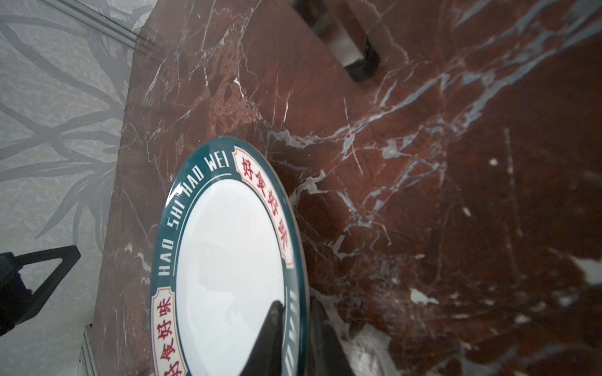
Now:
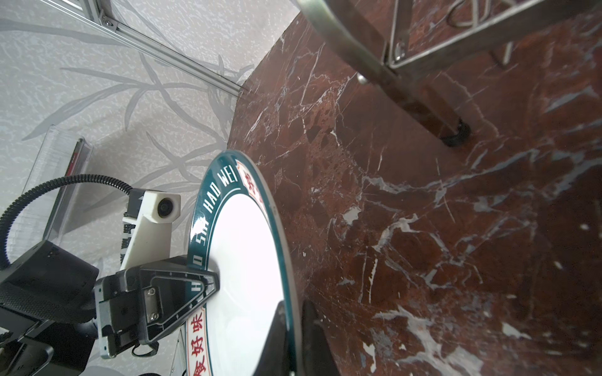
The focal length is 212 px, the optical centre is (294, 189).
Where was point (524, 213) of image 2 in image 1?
[433, 154]
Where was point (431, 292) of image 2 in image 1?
[339, 262]
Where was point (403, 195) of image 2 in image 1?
[309, 148]
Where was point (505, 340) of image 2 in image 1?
[413, 309]
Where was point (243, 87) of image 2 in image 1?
[140, 36]
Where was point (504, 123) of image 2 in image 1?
[414, 46]
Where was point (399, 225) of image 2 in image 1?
[306, 186]
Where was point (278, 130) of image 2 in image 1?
[178, 85]
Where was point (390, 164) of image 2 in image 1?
[296, 112]
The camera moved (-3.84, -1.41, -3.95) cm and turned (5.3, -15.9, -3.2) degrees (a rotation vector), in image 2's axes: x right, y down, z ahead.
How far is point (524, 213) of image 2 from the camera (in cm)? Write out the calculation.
In image 1: (433, 154)
Lens distortion: small
With the camera's turn undone = (433, 154) rotated by (-5.3, 15.9, 3.2) degrees = (539, 179)
Parallax in y = 179 - 213 = -34 px
Pixels from centre = 179 - 189 = -10 px
Depth = (focal length · move down - pixels from centre · move ahead) / parallax = (212 · (-1.41) - (-10) · (-3.95)) / (-34) = (-298.92 - 39.5) / (-34) = -338.42 / (-34) = 10.0 cm
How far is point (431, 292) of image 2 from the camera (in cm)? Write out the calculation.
In image 1: (339, 262)
Lens distortion: small, but non-square pixels can throw off triangulation
Depth by eye ≈ 13.5 cm
